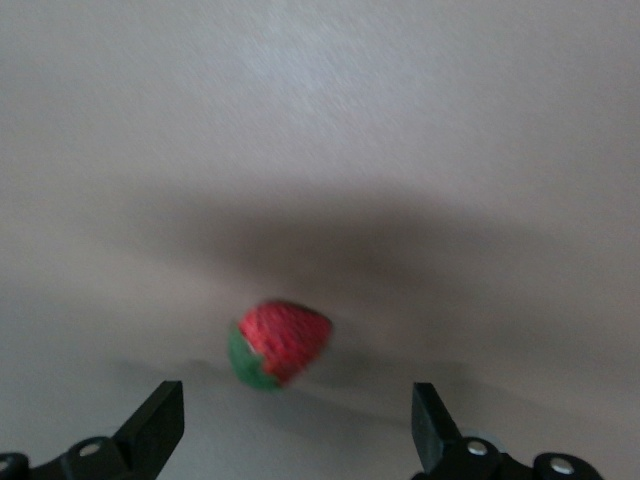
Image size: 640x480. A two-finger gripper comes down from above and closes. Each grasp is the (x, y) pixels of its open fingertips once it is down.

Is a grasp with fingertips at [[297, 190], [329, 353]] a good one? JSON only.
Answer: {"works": false, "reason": "slips"}

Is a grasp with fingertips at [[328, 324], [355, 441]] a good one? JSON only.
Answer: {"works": false, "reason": "slips"}

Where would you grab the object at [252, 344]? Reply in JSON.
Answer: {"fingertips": [[260, 275], [289, 400]]}

